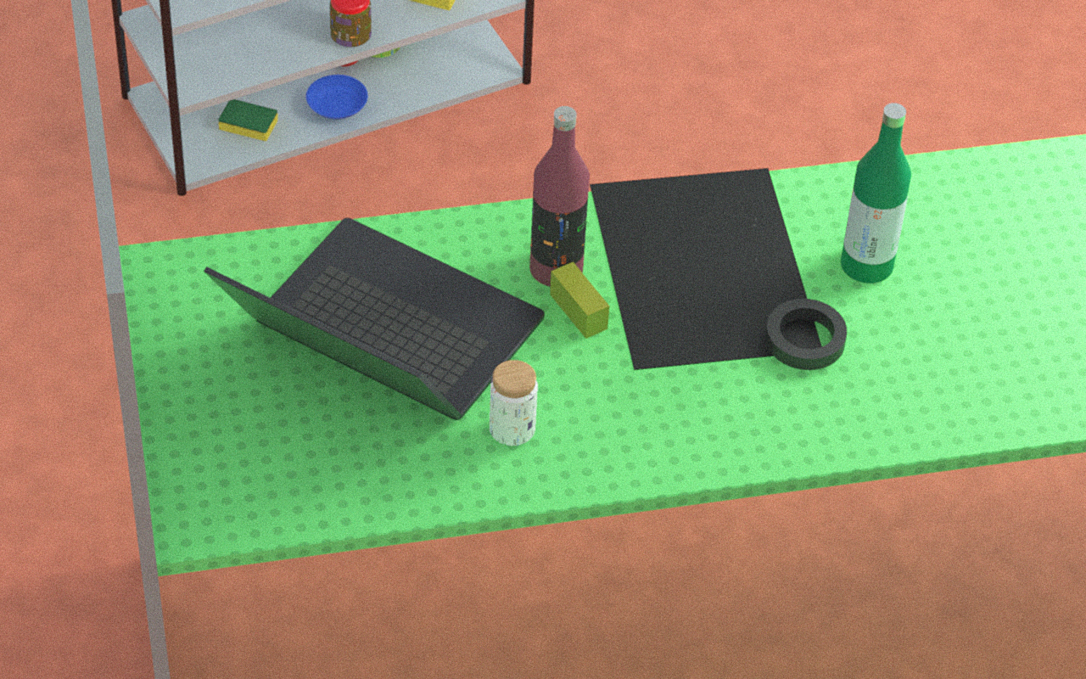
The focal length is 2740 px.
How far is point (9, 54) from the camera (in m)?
5.21
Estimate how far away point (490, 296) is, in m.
3.81
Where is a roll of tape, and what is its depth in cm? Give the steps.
Pixel: (802, 355)
Edges: (766, 327), (845, 340)
Size in the image = √((845 − 766)² + (340 − 327)²) = 80 px
True size ≈ 10.9 cm
Distance from the camera = focal length × true size / size in the image = 2740 × 10.9 / 80 = 373.3 cm
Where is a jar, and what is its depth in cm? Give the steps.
Pixel: (513, 402)
Edges: (491, 401), (535, 403)
Size in the image = √((535 − 491)² + (403 − 401)²) = 44 px
True size ≈ 5.9 cm
Distance from the camera = focal length × true size / size in the image = 2740 × 5.9 / 44 = 367.4 cm
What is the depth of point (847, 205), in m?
3.97
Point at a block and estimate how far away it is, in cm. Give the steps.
Pixel: (579, 300)
Edges: (555, 270), (604, 330)
Size in the image = √((604 − 555)² + (330 − 270)²) = 77 px
True size ≈ 10.8 cm
Distance from the camera = focal length × true size / size in the image = 2740 × 10.8 / 77 = 384.3 cm
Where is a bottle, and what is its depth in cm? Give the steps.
Pixel: (559, 202)
Edges: (533, 195), (587, 198)
Size in the image = √((587 − 533)² + (198 − 195)²) = 54 px
True size ≈ 7.4 cm
Distance from the camera = focal length × true size / size in the image = 2740 × 7.4 / 54 = 375.5 cm
